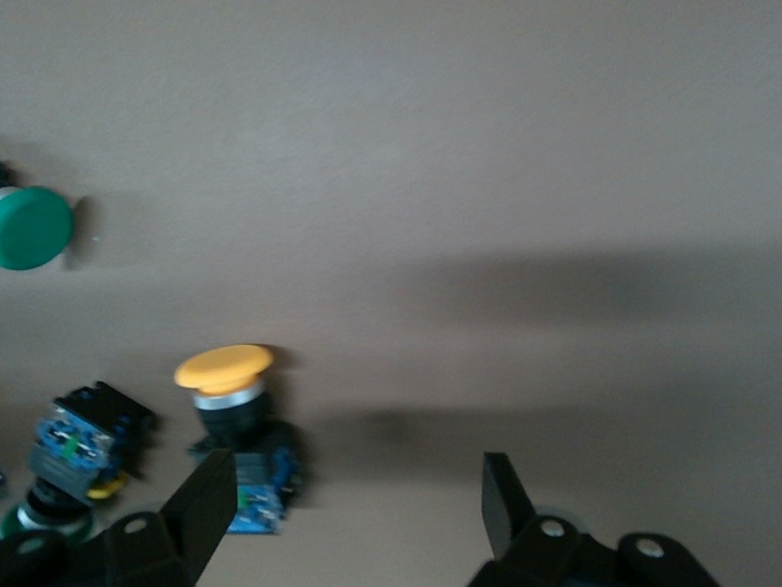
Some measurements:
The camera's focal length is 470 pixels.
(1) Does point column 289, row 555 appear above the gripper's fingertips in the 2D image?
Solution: No.
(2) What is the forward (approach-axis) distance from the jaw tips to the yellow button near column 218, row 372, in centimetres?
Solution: That'd be 3.4 cm.
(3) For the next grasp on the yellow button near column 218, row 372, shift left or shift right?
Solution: Left!
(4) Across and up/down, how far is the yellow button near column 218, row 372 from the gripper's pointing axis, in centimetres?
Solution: You'd move 6.1 cm left and 2.4 cm up.
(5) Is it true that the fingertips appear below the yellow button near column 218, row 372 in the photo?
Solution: Yes.
